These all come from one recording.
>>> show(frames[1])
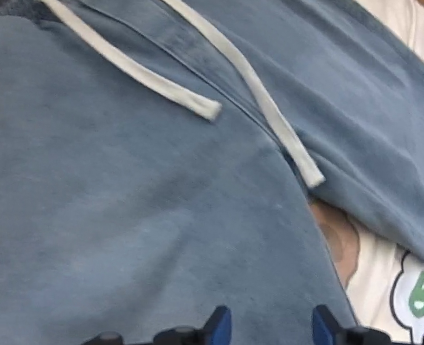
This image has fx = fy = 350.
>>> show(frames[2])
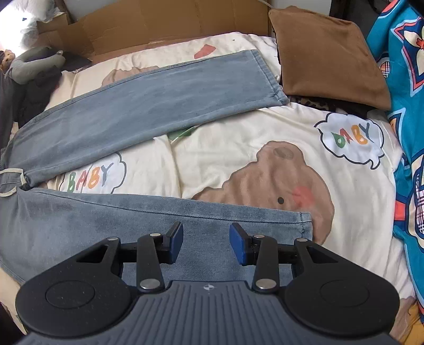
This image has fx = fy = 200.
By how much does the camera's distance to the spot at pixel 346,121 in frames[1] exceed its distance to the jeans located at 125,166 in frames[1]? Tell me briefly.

Looks like 45 mm.

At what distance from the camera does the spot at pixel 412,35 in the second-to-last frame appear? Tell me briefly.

Roughly 419 mm from the viewpoint.

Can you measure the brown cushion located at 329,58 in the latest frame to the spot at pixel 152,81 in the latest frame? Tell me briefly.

Best guess: 411 mm.

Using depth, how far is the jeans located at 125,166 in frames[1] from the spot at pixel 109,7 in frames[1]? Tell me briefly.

It's about 156 mm.

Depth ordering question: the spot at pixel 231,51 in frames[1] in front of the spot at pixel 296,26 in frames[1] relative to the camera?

yes

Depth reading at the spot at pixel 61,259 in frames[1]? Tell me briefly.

209 mm from the camera.

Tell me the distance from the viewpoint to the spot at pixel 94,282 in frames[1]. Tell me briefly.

Its depth is about 209 mm.

